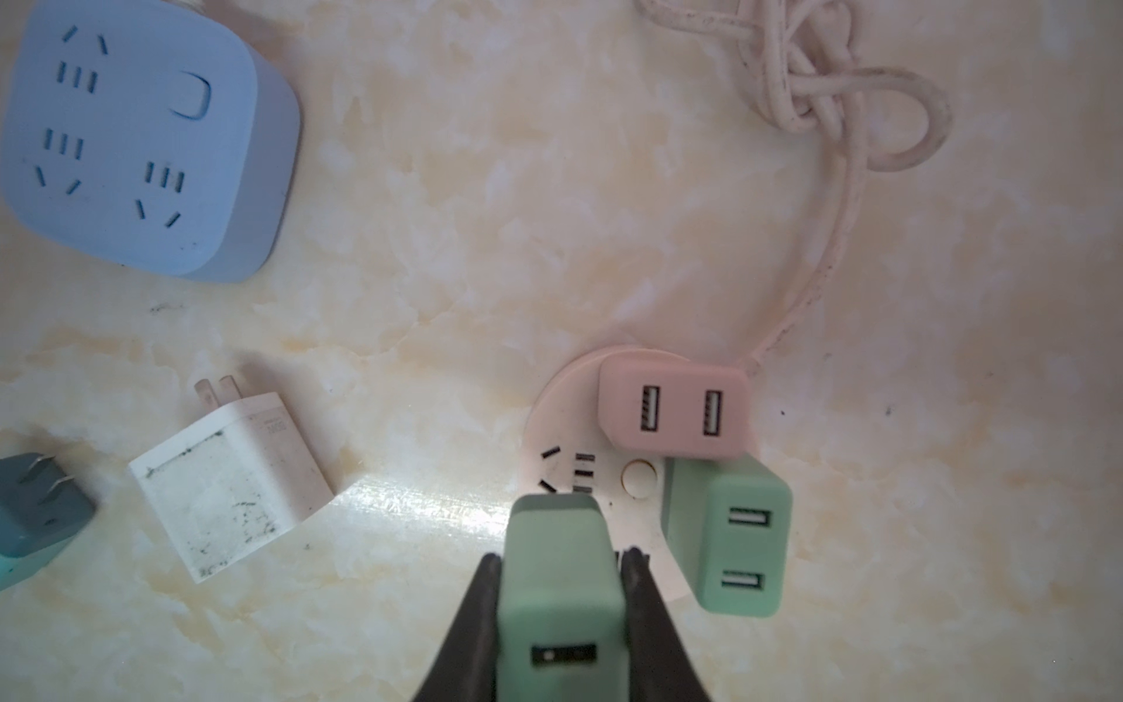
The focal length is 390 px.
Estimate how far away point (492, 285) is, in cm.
18.7
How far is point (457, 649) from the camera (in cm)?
6.6
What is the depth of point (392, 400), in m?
0.191
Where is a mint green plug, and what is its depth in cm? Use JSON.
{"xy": [563, 618], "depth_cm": 7.5}
